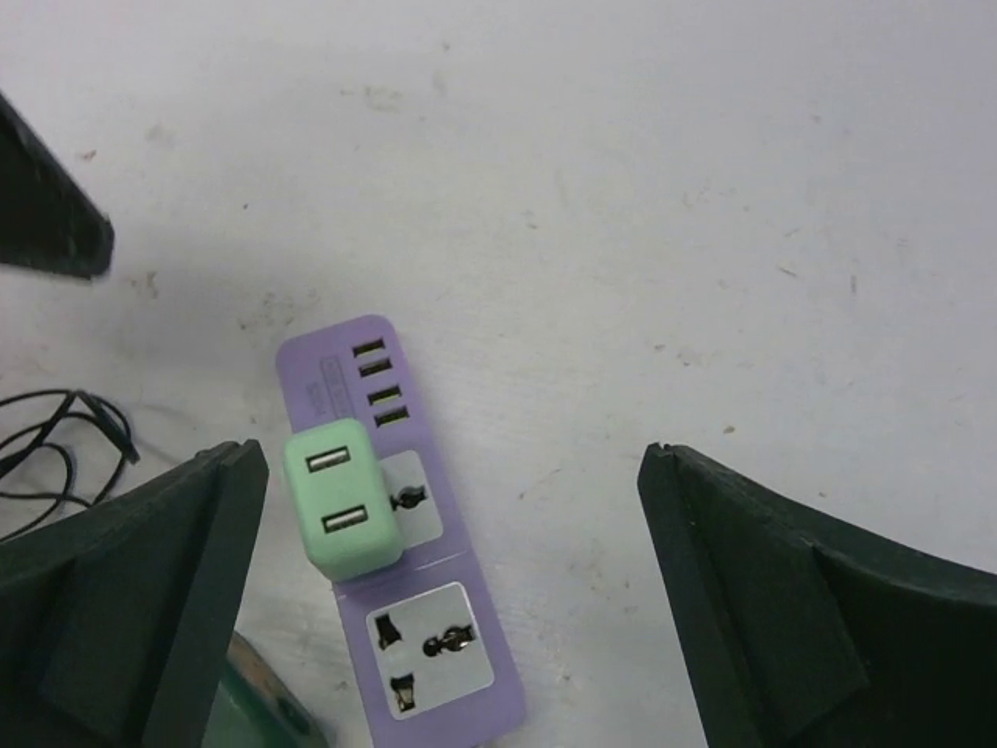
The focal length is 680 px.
Which of the purple socket strip or the green plug has the larger y coordinate if y increases upward in the image?
The purple socket strip
If this photo were flipped left to right, which half would the purple socket strip appear in, right or left?
Right
For the purple socket strip to stay on its side of the gripper but get farther away, must it move right or left in the camera's view?
Left
